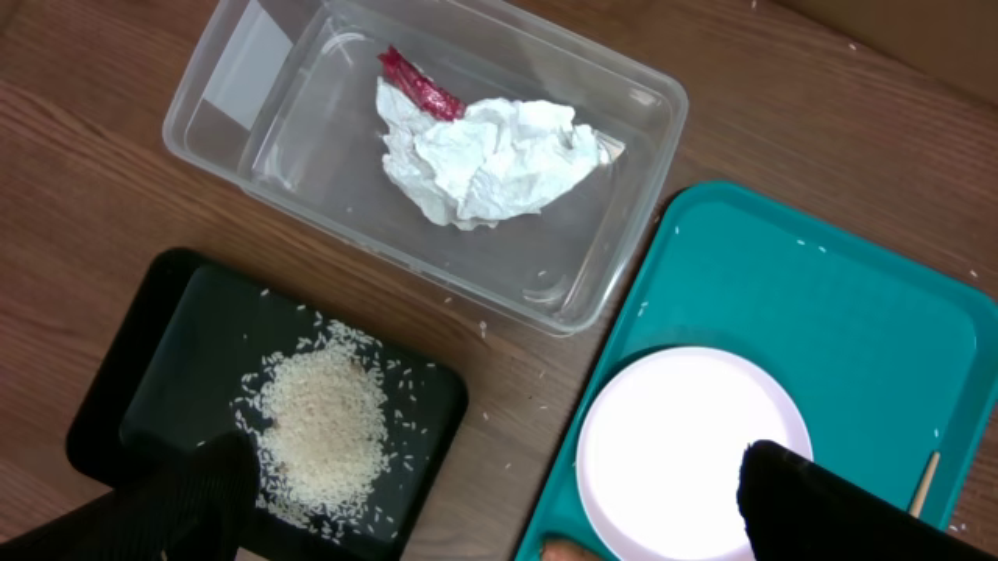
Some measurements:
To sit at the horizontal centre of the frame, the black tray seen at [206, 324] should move right.
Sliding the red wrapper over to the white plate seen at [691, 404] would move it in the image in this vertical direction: down.
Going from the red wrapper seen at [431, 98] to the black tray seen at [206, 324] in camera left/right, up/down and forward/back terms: 0.193 metres left, 0.178 metres down and 0.032 metres forward.
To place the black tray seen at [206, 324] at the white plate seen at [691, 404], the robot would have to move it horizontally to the right in the image.
